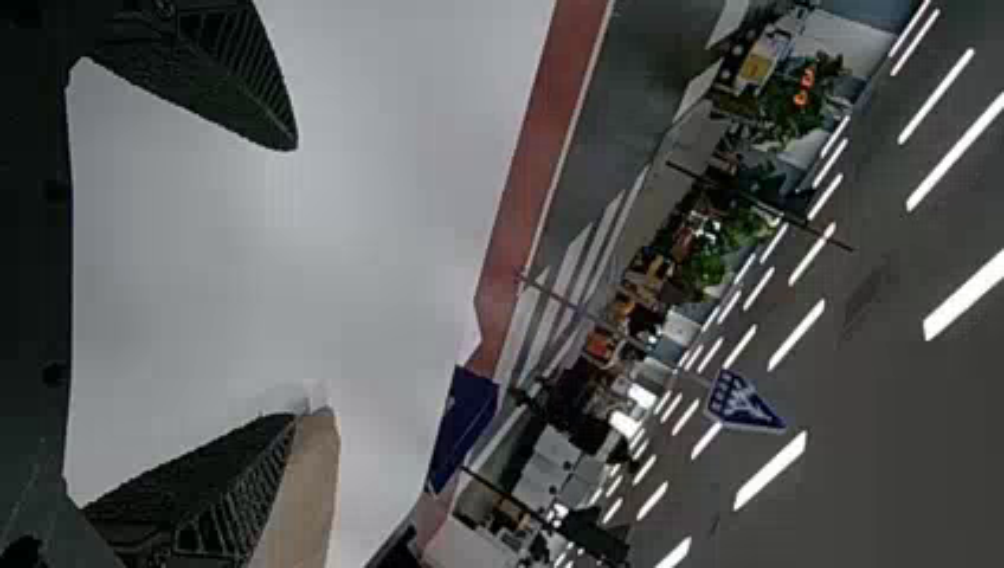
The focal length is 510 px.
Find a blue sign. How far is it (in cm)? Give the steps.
Position in the image: (737, 408)
Opposite edges: (711, 390), (785, 427)
Size in pixels = √((785 − 711)² + (427 − 390)²) = 83 px
Physical size ≈ 49.6 cm
Depth = focal length × physical size ÷ size in pixels = 510 × 49.6 ÷ 83 = 304.8 cm
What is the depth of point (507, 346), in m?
4.751
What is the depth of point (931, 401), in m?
3.215
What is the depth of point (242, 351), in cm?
32.4
